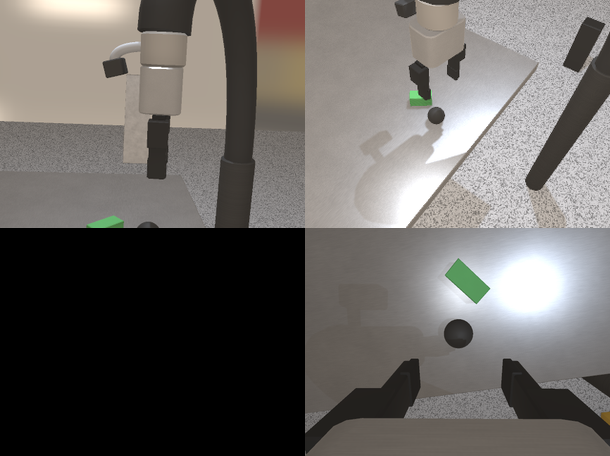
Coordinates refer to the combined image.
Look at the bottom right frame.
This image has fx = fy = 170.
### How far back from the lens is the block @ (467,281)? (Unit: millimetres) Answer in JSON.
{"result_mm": 210}

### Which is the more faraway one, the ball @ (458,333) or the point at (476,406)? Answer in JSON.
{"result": "point at (476,406)"}

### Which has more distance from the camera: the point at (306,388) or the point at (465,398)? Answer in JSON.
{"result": "point at (465,398)"}

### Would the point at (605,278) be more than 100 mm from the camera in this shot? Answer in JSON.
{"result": true}

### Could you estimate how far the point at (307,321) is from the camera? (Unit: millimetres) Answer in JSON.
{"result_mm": 258}

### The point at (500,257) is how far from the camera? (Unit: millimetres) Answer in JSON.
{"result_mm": 229}

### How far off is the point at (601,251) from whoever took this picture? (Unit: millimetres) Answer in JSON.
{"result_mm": 225}

